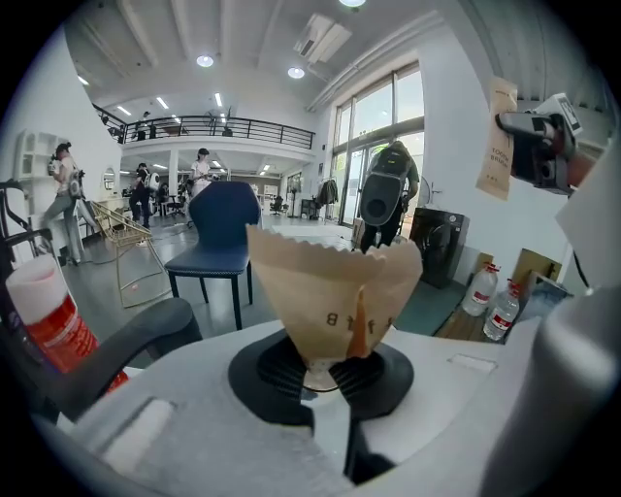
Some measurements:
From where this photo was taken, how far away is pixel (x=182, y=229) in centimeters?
248 cm

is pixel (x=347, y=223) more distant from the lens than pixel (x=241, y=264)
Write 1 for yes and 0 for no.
1

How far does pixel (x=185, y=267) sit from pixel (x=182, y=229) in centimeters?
295 cm

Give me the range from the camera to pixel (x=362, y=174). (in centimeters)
372 cm

